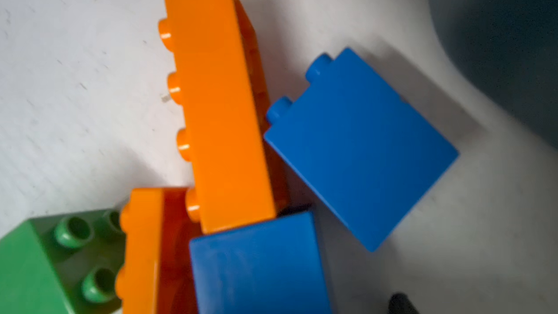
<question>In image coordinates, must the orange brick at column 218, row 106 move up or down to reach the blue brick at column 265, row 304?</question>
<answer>down</answer>
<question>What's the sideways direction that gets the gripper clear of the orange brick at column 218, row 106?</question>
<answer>right</answer>
